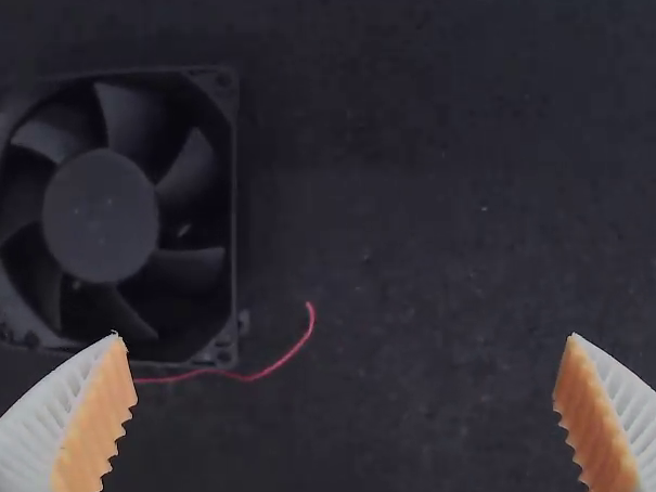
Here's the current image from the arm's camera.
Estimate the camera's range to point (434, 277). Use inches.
8.2 inches
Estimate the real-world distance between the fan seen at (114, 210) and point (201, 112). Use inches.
1.6 inches
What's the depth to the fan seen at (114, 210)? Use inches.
6.9 inches
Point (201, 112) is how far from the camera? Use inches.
6.7 inches
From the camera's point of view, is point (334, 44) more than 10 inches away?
no
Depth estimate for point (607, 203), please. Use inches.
8.0 inches
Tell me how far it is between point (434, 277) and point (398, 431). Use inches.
2.4 inches
